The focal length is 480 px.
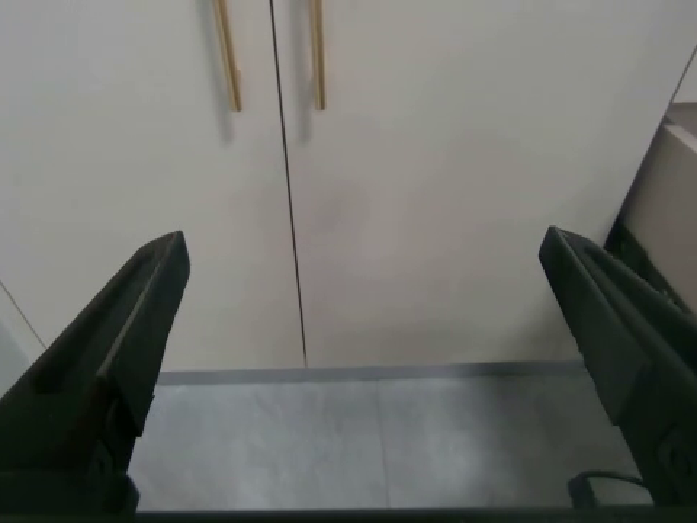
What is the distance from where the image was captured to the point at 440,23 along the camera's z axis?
0.430m

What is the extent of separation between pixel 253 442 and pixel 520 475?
0.431 metres

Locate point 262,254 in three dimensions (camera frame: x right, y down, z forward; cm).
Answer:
(-11.2, -0.8, 59.9)

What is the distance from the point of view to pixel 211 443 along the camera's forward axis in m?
0.771

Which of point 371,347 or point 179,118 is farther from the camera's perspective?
point 371,347

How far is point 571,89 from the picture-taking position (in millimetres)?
478

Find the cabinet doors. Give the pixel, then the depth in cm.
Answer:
[296, 173], 52.5 cm

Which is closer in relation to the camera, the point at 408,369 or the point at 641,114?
the point at 641,114

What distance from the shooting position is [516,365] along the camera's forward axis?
34.23 inches

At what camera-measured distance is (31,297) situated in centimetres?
63.2

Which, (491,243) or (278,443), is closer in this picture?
(491,243)

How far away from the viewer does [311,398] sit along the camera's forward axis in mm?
835

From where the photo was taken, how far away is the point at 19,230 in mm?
556

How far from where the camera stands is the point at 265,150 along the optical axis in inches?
19.84

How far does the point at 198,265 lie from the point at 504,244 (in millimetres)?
393

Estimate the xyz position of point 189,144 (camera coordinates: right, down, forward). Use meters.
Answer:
(-0.170, -0.123, 0.494)

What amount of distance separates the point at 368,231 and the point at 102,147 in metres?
0.310

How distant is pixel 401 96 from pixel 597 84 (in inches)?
7.66
